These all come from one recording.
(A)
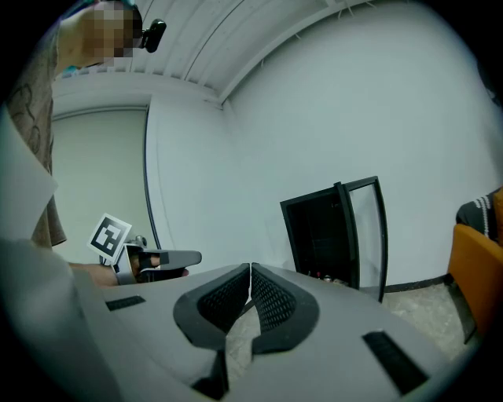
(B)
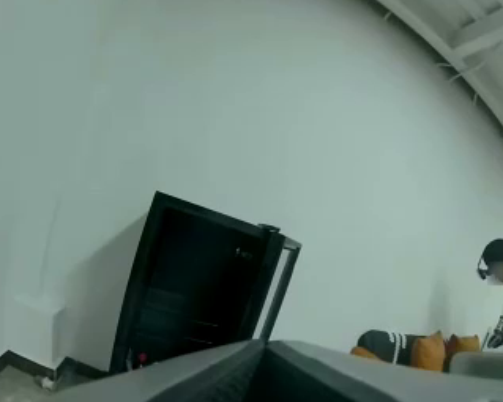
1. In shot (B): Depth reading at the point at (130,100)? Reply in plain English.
The range from the camera to the point at (130,100) is 1.009 meters.
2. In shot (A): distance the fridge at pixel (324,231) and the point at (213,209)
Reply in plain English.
As the crow flies, the fridge at pixel (324,231) to the point at (213,209) is 0.983 meters.
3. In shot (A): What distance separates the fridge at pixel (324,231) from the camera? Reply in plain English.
The fridge at pixel (324,231) appears at a camera distance of 0.844 meters.
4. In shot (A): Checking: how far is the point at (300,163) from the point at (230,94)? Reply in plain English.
The segment joining the point at (300,163) and the point at (230,94) has a length of 1.595 meters.
